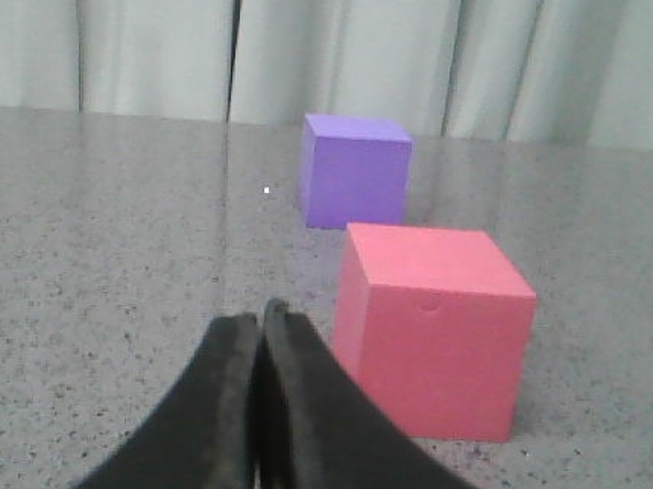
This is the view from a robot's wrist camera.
Robot, how far forward along the approach axis is the pink-red cube located at x=433, y=312 from your fingertips? Give it in millimetres. Return JSON. -> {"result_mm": 137}
How far is the pink-red cube located at x=433, y=312 displaced sideways from the gripper fingers? Give it in millimetres. Return JSON. Positive means right. -> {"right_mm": 65}
Can you confirm the jaws are lined up with the purple cube located at x=356, y=157 to within 40 mm? Return JSON. -> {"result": false}
If we only count the gripper's forward direction, how far is the purple cube located at x=356, y=157 from the fingertips? Give it in millimetres. Return JSON. -> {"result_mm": 344}
